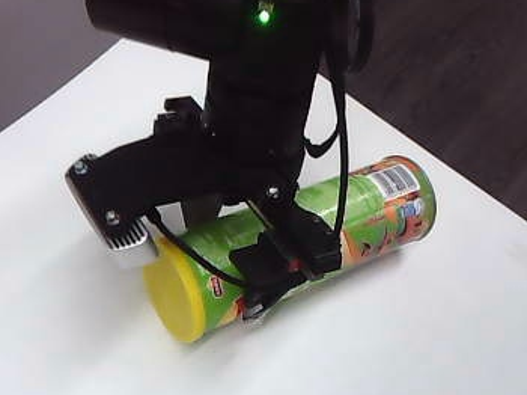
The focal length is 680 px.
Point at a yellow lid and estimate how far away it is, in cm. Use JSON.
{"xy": [170, 279], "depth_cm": 41.0}
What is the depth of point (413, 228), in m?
0.49
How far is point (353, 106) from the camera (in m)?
0.61
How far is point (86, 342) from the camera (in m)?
0.44
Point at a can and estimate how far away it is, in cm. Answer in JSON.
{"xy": [392, 204], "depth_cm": 47.3}
